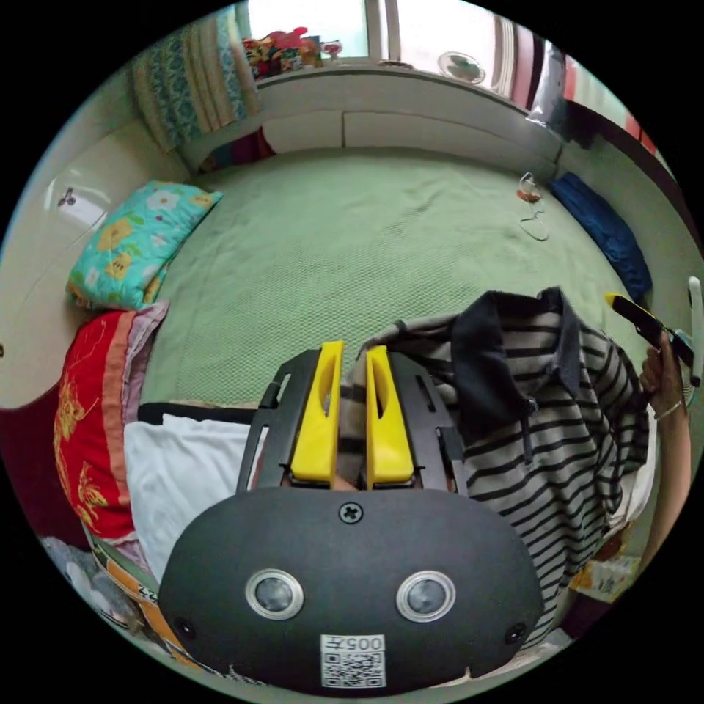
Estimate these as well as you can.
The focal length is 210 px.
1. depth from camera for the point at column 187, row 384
roughly 0.365 m
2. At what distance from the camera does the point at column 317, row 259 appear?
roughly 0.465 m
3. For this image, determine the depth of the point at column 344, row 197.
roughly 0.586 m
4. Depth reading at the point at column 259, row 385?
roughly 0.358 m
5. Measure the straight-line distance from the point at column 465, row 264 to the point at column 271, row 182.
roughly 0.872 m
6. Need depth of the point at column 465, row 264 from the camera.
roughly 0.460 m
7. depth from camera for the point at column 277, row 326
roughly 0.404 m
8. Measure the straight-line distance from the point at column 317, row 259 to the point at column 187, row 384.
roughly 0.421 m
